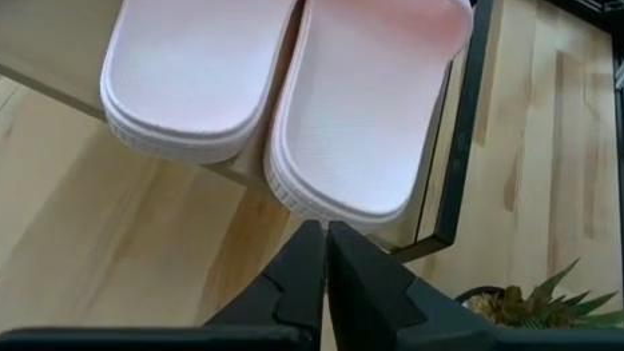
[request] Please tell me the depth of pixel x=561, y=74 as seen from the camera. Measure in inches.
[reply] I'd say 24 inches.
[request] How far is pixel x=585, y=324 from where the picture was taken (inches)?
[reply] 13 inches.
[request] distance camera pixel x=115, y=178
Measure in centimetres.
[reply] Looks like 34 centimetres.
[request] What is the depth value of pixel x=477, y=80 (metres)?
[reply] The camera is 0.25 metres from pixel x=477, y=80.
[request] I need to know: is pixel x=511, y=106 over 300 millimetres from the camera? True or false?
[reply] true
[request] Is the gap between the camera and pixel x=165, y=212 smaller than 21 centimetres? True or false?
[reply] false
